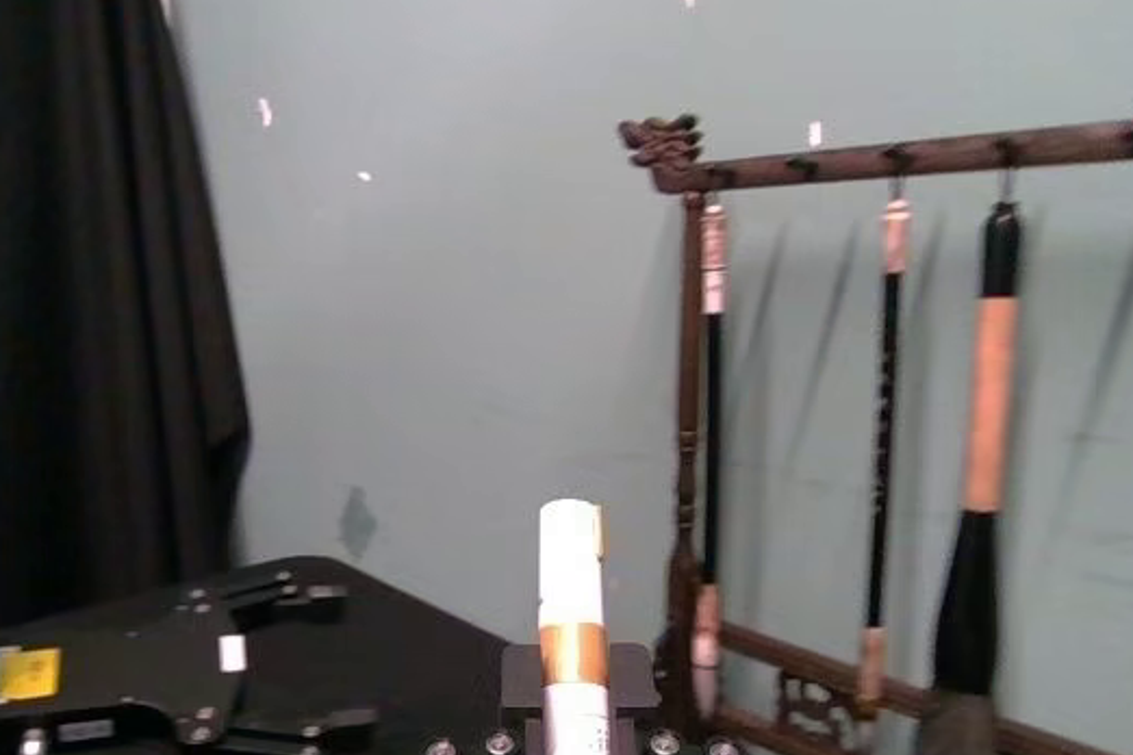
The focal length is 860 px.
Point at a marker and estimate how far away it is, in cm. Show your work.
Position in the image: (571, 593)
Opposite edges: (544, 671), (609, 669)
Span in pixels = sqrt((609 - 544)^2 + (671 - 669)^2) = 65 px
Physical span: about 1.2 cm
Depth = focal length * physical span / span in pixels = 860 * 1.2 / 65 = 15.9 cm
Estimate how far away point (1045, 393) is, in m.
0.368
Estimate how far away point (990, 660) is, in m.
0.327
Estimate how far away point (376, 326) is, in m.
0.761
